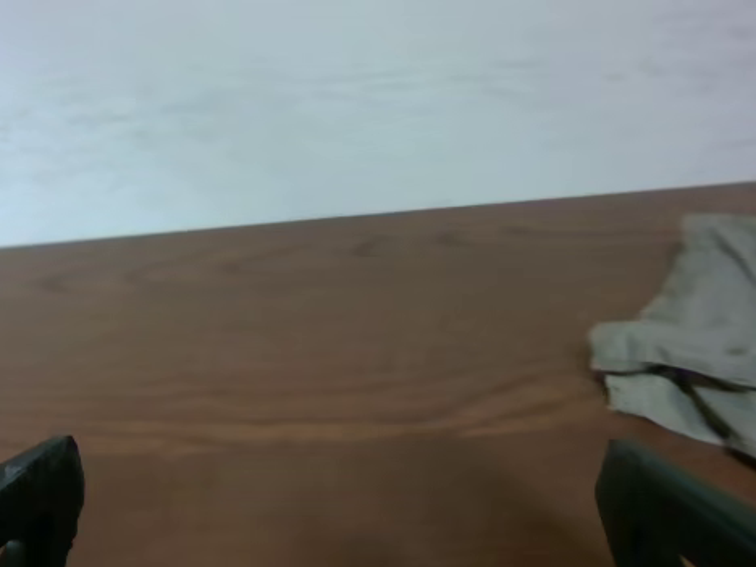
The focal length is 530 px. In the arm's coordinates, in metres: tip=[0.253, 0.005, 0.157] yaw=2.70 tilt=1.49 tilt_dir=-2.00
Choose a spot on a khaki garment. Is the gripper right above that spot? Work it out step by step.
Khaki garment: at (743, 331)
Going straight down, the gripper lands: below the picture
Error right in the picture ≈ 0.214 m
Error up in the picture ≈ 0.177 m
Picture right, in the arm's axes = (cos(yaw), sin(yaw)) = (cos(2.70), sin(2.70)) = (-0.904, 0.427)
Picture up, in the arm's axes = (-sin(yaw), cos(yaw)) = (-0.427, -0.904)
Move = error right × picture right + error up × picture up = 0.214 × (-0.904, 0.427) + 0.177 × (-0.427, -0.904) = (-0.269, -0.069) m
New position = tip + move = (0.253, 0.005) + (-0.269, -0.069) = (-0.016, -0.064) m
Length of the move = √((-0.269)² + (-0.069)²) = 0.278 m
Lined up (within 0.02 m)? 0.278 ≥ 0.02, so no
